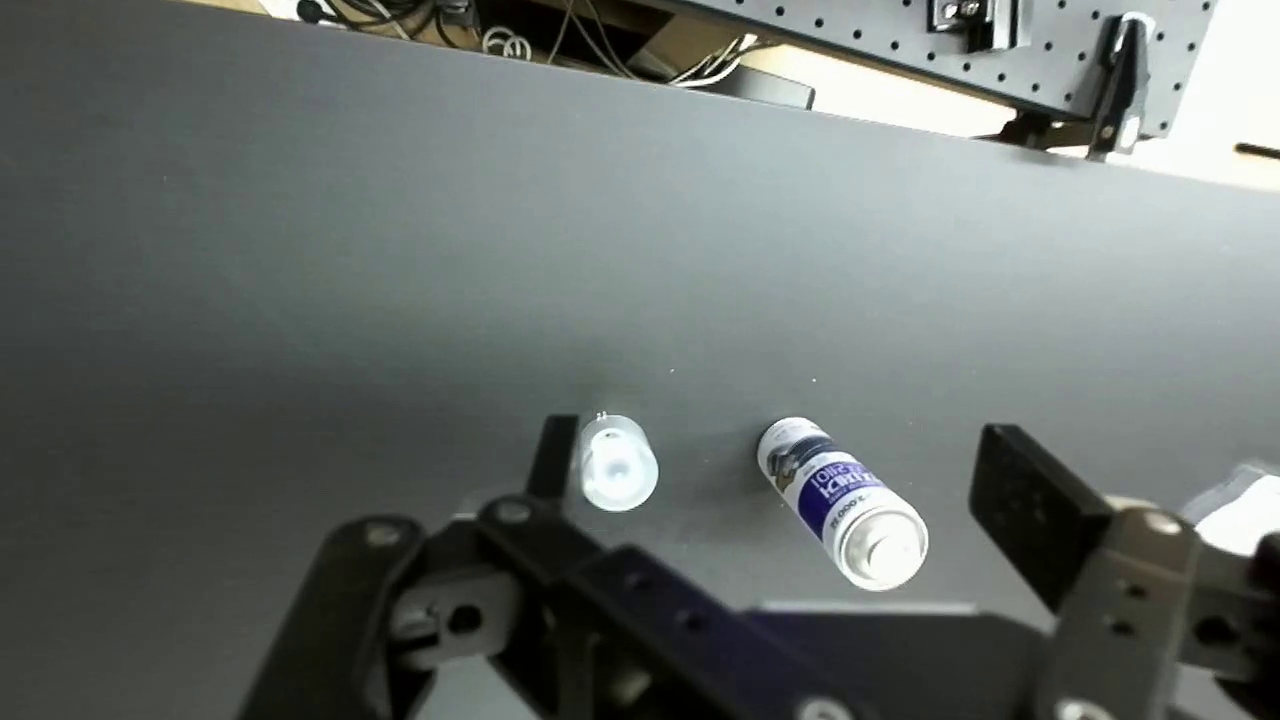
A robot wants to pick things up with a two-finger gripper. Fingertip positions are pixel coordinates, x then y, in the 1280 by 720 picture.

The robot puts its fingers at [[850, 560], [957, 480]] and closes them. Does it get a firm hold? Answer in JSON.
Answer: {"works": false, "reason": "finger_hits_object"}

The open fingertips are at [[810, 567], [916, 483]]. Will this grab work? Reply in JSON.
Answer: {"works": true}

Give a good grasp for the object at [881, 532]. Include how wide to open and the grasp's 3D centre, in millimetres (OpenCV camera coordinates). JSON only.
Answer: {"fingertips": [[822, 572], [914, 490]], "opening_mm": 81, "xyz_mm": [147, 110, 480]}

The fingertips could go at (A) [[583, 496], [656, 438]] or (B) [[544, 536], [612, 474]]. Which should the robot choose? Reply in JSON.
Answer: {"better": "A", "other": "finger_hits_object"}

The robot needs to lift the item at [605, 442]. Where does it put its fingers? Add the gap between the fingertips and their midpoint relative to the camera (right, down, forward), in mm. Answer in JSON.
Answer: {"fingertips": [[577, 479], [663, 448]], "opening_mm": 71, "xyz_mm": [-18, 78, 568]}

